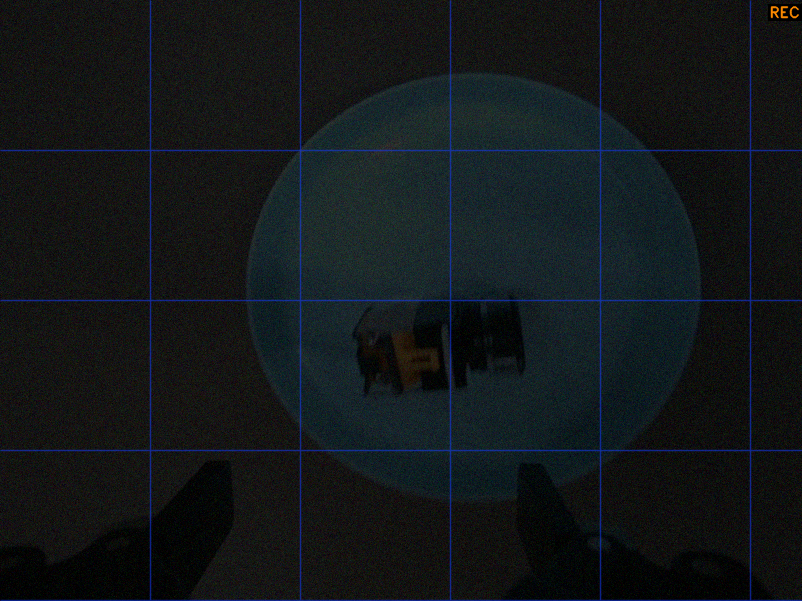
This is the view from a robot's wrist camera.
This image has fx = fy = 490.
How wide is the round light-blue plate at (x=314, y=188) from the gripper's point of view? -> 7.2 inches.
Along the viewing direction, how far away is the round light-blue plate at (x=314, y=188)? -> 7.9 inches.
